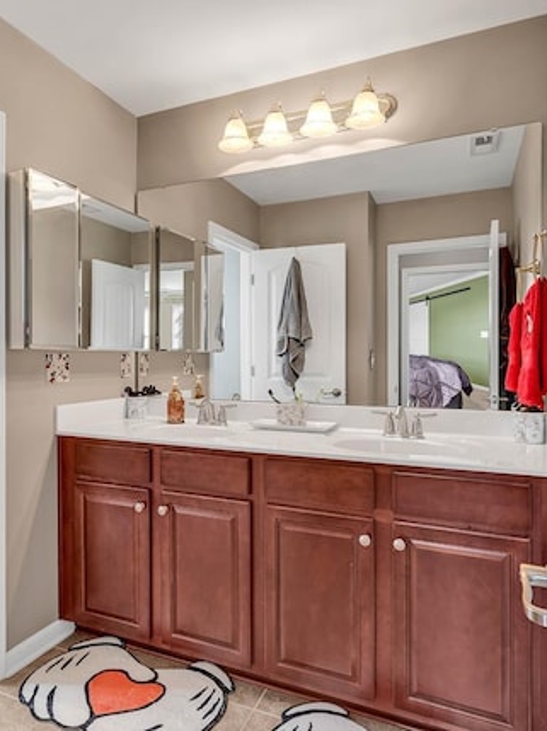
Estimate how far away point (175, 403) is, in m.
2.584
